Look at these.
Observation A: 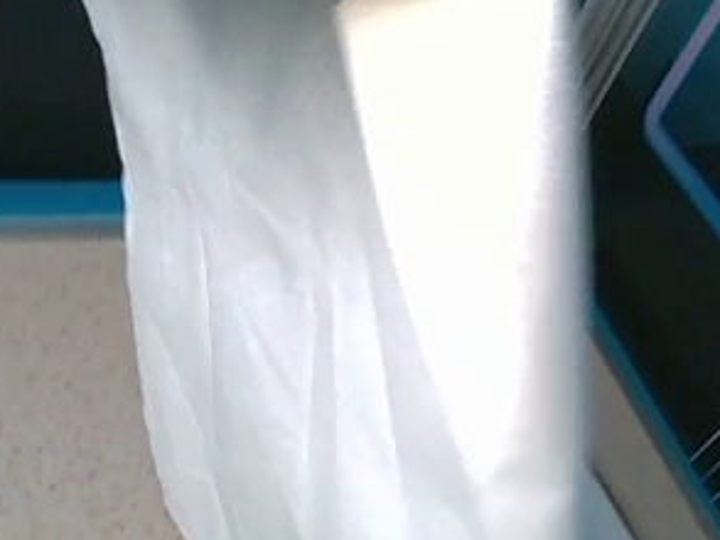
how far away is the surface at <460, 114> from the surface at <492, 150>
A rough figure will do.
Somewhere around 6 mm.
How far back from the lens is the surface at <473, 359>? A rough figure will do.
It's 111 mm away.
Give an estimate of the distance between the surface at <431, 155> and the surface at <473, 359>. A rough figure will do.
Looks like 24 mm.
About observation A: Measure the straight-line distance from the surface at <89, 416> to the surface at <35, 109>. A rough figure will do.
About 255 mm.
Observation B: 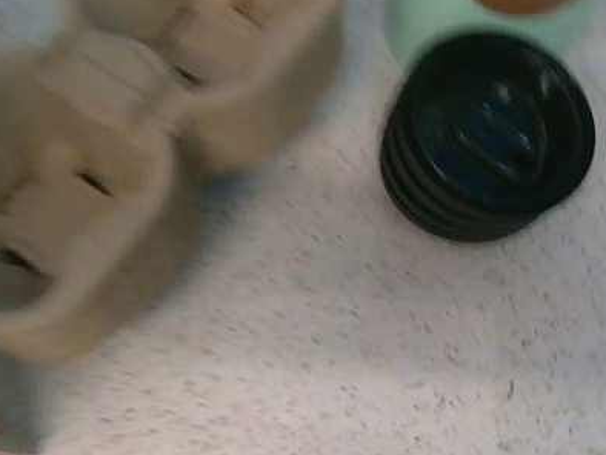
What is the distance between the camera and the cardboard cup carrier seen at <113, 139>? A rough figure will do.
The depth is 238 mm.
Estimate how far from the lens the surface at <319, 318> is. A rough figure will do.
That's 285 mm.
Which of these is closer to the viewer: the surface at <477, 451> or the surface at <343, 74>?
The surface at <477, 451> is nearer.
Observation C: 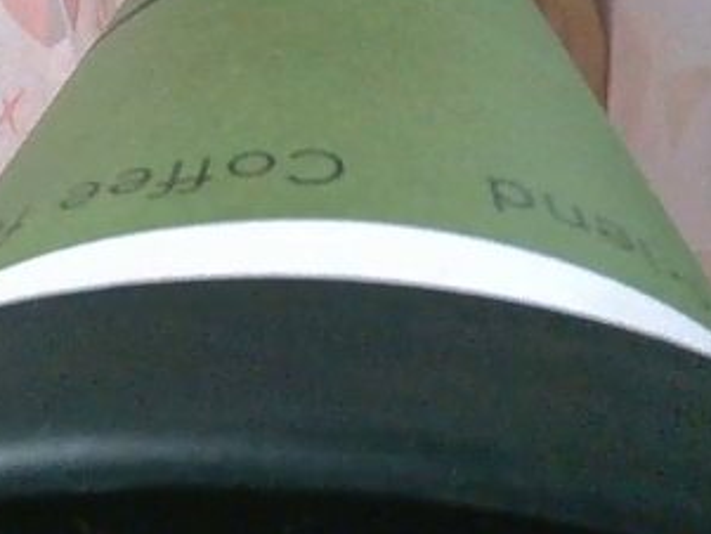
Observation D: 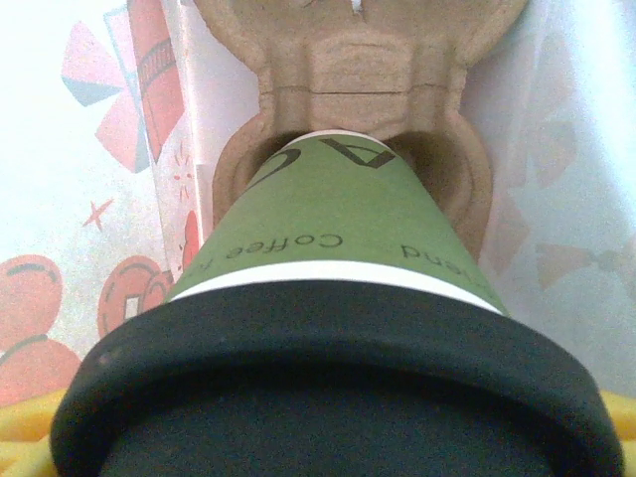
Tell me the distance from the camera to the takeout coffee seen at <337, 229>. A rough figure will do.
Roughly 70 mm.
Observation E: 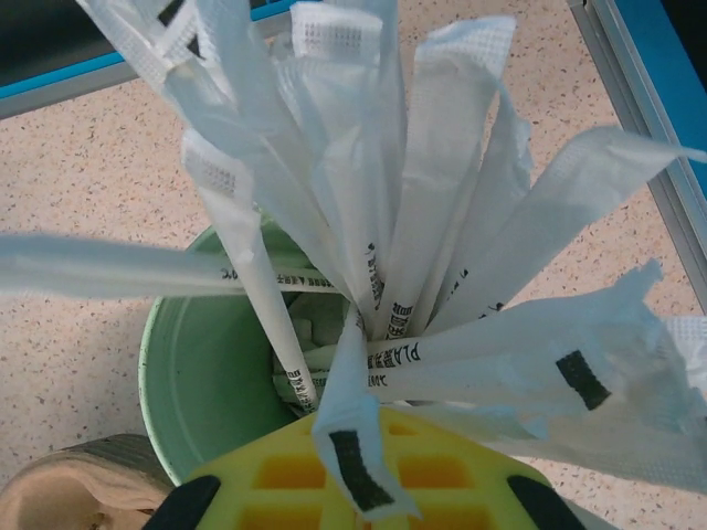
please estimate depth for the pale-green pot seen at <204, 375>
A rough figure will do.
The pale-green pot seen at <204, 375> sits about 157 mm away.
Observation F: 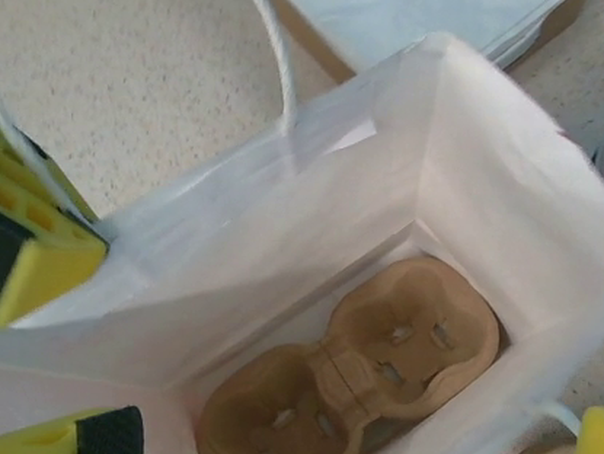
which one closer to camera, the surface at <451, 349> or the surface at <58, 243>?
Looks like the surface at <58, 243>.
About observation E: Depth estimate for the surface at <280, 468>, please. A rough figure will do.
69 mm or so.
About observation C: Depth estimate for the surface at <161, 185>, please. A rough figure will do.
It's about 60 mm away.
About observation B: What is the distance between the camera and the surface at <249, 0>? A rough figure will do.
About 290 mm.
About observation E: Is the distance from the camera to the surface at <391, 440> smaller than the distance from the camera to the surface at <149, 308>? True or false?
true
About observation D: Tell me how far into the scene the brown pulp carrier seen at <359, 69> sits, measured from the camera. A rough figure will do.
Approximately 135 mm.
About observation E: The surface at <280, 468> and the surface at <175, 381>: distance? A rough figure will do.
That's roughly 83 mm.
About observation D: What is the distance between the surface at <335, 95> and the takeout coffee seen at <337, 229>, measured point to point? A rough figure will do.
~86 mm
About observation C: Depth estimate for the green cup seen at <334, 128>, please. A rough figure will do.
About 64 mm from the camera.
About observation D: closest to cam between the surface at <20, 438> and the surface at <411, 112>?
That's the surface at <20, 438>.
